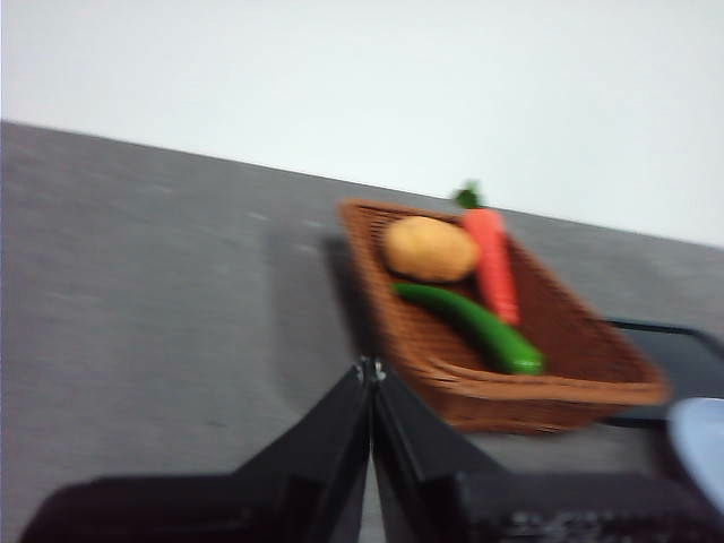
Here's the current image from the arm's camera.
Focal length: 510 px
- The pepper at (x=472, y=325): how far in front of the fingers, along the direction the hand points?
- 0.258 m
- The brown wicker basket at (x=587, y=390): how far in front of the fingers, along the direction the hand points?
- 0.155 m
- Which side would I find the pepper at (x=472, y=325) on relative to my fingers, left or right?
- right
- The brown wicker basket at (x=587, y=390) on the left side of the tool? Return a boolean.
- false
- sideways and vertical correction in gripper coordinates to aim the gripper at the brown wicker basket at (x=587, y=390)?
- 0.133 m right, then 0.106 m down
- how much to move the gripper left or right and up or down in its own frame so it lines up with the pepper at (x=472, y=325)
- 0.082 m right, then 0.113 m down
